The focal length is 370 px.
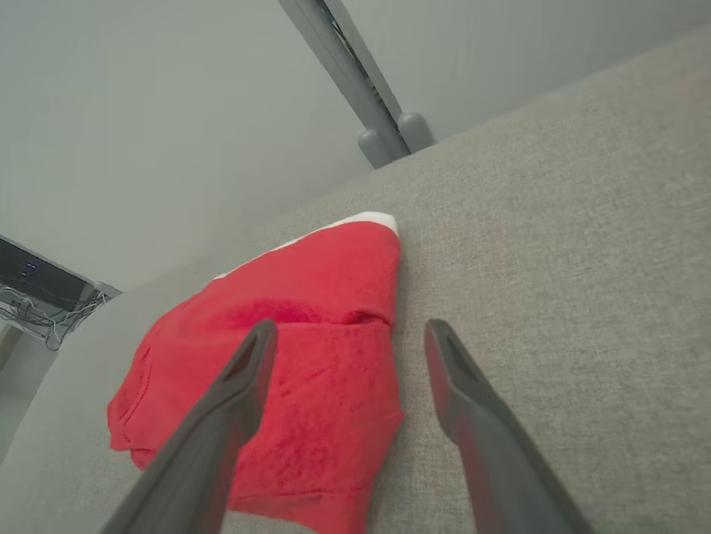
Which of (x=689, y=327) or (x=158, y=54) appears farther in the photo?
(x=158, y=54)

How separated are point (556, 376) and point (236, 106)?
615 mm

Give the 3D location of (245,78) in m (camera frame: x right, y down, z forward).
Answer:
(-0.166, -0.283, 0.564)

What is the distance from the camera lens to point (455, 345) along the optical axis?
0.094 metres

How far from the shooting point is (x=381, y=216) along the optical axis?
9.00 inches

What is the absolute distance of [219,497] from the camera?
2.48 inches

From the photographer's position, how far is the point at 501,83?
0.531 m

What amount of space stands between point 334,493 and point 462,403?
8.0 cm

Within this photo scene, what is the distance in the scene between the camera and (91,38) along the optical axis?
20.82 inches

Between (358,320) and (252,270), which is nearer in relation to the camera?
(358,320)

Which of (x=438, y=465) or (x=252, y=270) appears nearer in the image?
(x=438, y=465)

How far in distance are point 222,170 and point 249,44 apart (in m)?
0.248

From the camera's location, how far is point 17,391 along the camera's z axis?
2073 mm

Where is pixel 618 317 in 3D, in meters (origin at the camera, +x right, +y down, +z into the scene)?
(0.101, 0.020, 0.140)

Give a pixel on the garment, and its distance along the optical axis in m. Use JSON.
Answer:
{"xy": [316, 311], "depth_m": 0.173}

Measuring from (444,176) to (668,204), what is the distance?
13.0 cm

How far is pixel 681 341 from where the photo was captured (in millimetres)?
125

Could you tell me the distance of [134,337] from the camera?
0.382m
